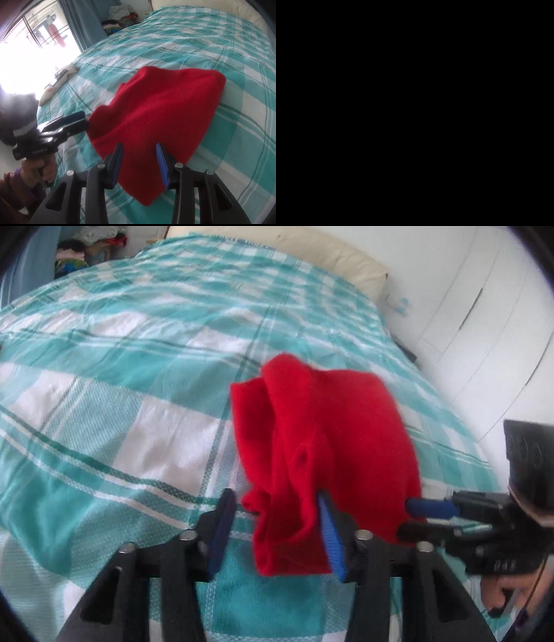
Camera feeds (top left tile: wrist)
Prompt: What is the distance between the spot at pixel (172,167) and the spot at pixel (81,36), measured point to point? Answer in cm. Roughly is fine. Leave out the unit.
Response: 212

Prompt: What is the distance between the spot at pixel (78,41) and the spot at pixel (137,172), measured point to point? Answer in cm. Roughly is fine. Leave out the unit.
Response: 213

Prompt: What is the distance between the spot at pixel (68,79) and the spot at pixel (181,122), measured point to point? Answer in cm. Roughly is fine. Leave out the unit.
Response: 71

Prompt: Please report the distance between the lens and the spot at pixel (180,73). Answer in cm. Roughly is fine. Leave out the unit.
Response: 19

Prompt: depth check: the spot at pixel (181,122) vs the spot at pixel (78,41), which is farther
Response: spot at pixel (78,41)

Prompt: How far into the scene is the spot at pixel (172,167), counting from the camera? Answer in cm. Roughly is fine. Leave out the unit.
Response: 8

